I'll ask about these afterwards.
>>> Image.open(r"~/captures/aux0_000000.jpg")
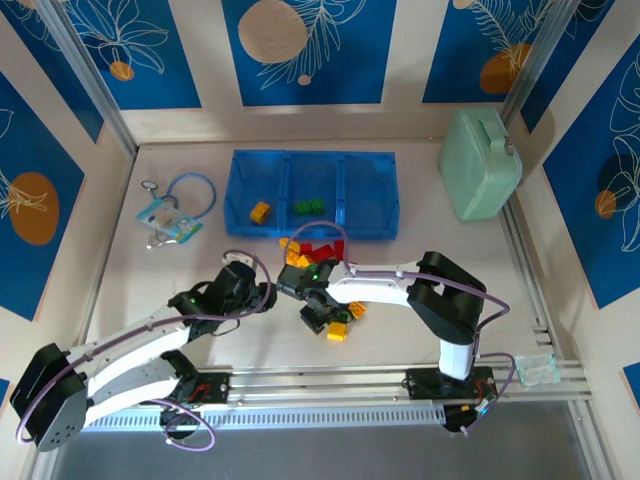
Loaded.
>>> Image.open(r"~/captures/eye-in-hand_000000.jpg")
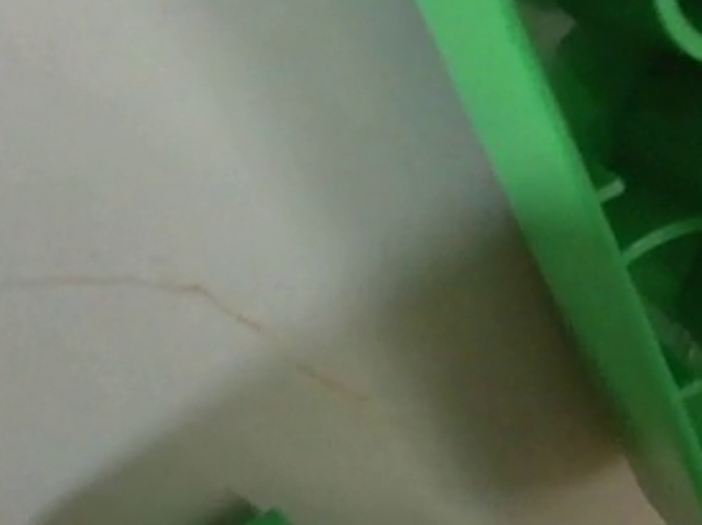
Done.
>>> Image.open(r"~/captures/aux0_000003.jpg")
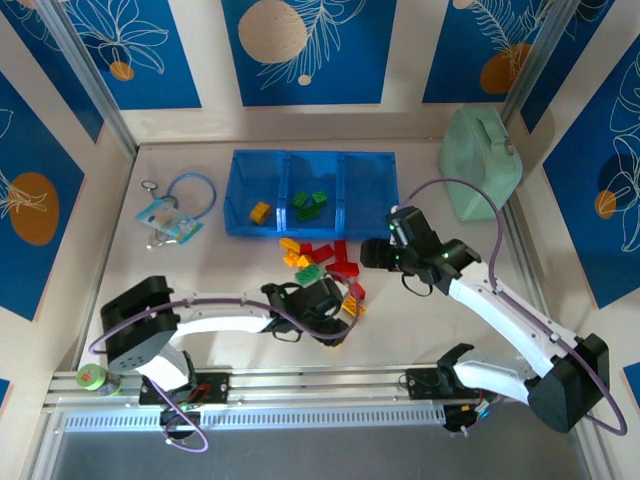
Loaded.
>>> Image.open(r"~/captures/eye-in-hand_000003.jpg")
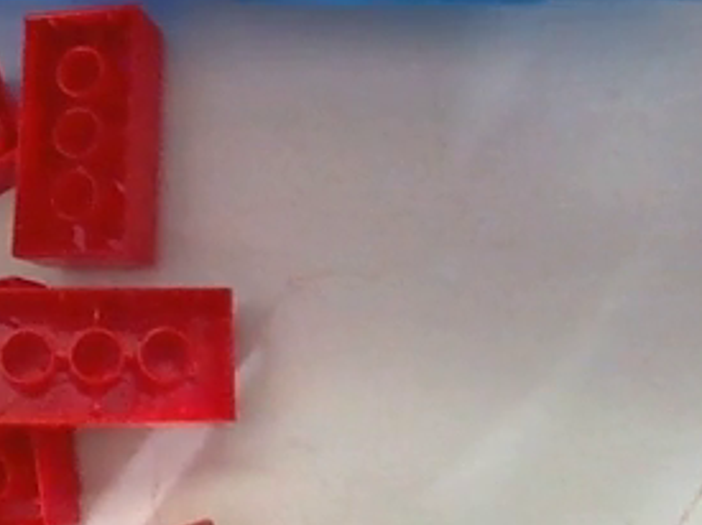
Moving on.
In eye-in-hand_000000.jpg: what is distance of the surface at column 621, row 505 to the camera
Close to 10.2 cm.
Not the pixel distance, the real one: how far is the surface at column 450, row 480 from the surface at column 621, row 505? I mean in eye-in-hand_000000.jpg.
approx 1.8 cm
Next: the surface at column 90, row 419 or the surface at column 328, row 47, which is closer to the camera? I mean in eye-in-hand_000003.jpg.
Pretty sure it's the surface at column 90, row 419.
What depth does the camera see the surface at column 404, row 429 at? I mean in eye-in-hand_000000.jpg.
The surface at column 404, row 429 sits about 9.3 cm away.
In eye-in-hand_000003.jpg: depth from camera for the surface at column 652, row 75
I'd estimate 24.6 cm.
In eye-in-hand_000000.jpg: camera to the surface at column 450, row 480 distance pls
9.6 cm.
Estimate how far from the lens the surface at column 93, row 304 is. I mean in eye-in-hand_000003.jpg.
That's 22.8 cm.
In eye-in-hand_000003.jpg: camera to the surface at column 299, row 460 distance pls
Depth: 24.6 cm.
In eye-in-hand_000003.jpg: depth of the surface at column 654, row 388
23.6 cm or so.
